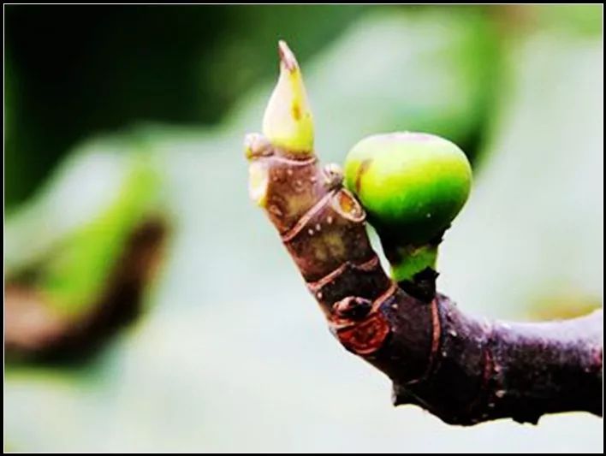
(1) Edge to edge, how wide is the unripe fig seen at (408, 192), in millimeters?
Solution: 19 millimeters.
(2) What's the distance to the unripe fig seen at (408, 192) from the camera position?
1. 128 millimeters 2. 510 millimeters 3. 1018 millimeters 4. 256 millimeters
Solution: 4
